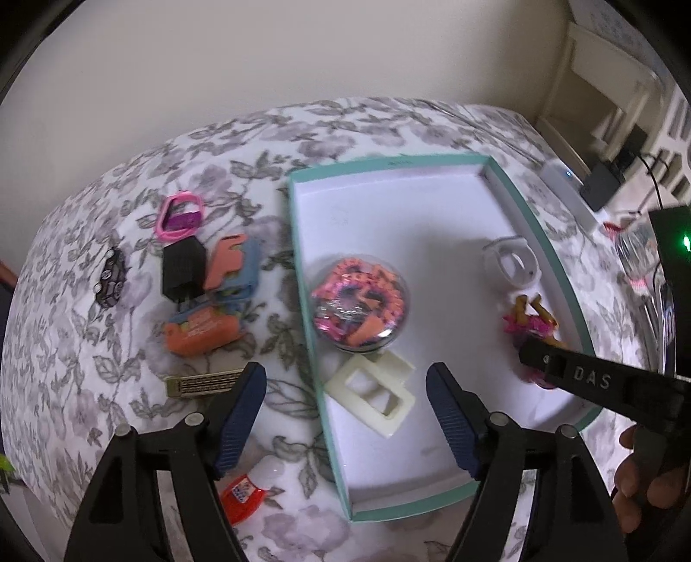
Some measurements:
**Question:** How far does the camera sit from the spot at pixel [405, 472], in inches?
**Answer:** about 6 in

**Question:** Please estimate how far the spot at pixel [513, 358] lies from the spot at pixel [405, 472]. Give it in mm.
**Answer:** about 126 mm

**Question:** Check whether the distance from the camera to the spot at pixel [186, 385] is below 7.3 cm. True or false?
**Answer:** false

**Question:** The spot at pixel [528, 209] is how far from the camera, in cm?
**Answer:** about 21 cm

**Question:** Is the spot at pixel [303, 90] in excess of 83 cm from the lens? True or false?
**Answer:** false

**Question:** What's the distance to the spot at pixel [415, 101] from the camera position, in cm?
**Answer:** about 35 cm

